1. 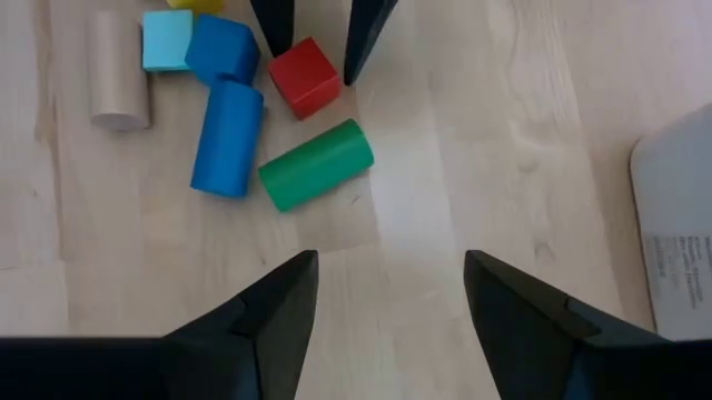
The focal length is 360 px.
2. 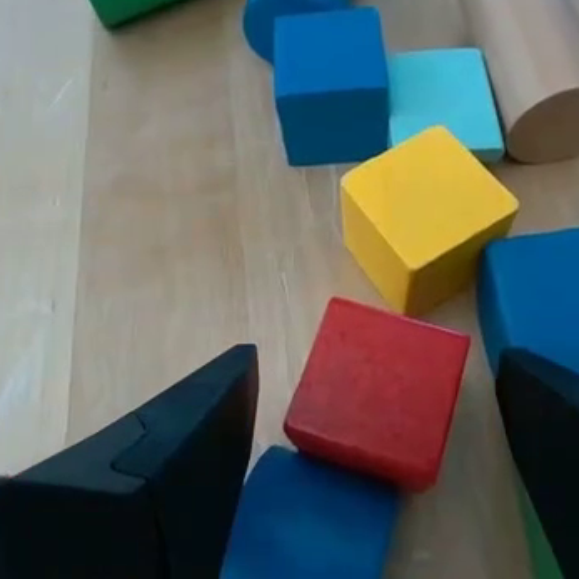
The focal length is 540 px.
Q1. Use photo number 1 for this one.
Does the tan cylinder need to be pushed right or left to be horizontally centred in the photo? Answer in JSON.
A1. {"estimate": "right"}

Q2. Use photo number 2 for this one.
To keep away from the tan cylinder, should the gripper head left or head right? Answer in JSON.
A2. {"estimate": "left"}

